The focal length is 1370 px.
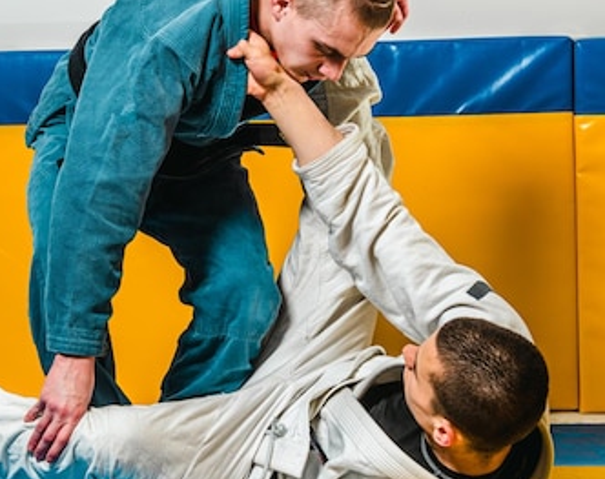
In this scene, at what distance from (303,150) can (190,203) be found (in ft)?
1.27

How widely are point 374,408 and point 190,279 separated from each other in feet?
1.52

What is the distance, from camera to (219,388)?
2429 millimetres

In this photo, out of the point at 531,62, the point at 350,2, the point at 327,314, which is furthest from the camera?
the point at 531,62

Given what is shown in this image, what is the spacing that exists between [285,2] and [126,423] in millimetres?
732

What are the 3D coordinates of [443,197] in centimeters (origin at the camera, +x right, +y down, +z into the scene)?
(33, -10, 321)

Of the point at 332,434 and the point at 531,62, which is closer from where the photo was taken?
the point at 332,434

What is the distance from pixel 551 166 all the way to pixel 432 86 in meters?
0.33

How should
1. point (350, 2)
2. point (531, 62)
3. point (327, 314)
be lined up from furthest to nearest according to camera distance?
point (531, 62)
point (327, 314)
point (350, 2)

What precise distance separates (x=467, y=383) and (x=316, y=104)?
647 millimetres

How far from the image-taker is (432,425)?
2.06 meters

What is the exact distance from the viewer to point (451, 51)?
10.5 ft

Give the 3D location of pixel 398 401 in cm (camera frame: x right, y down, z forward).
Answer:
(16, 26, 225)

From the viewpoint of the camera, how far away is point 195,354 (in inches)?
96.9

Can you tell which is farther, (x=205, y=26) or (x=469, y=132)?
(x=469, y=132)

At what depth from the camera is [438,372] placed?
2.04m

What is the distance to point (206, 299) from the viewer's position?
248cm

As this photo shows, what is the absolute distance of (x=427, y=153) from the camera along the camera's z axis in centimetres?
321

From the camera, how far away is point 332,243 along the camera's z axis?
227 cm

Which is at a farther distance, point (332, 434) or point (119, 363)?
point (119, 363)

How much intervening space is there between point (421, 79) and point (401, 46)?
0.09 meters

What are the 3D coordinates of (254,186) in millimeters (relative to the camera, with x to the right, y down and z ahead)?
(-114, -125, 3234)

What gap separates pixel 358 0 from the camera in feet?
6.72
